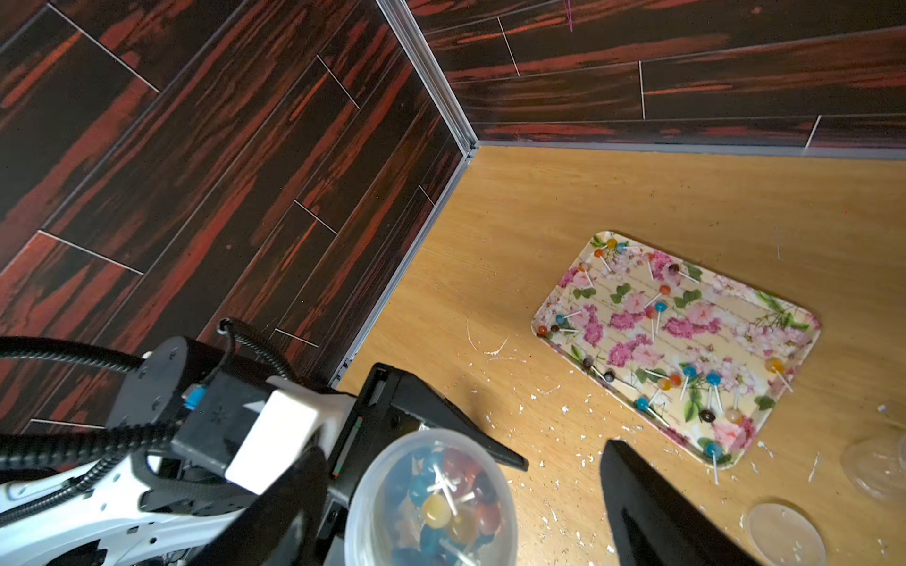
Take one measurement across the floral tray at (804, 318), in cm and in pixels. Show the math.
True size: about 21.9 cm
Edges: (624, 405), (720, 273)
Size in pixels = sqrt((720 - 624)^2 + (405 - 273)^2) = 163 px
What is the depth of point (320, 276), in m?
0.71
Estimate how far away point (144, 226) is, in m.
0.48
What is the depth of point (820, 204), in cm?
42.8
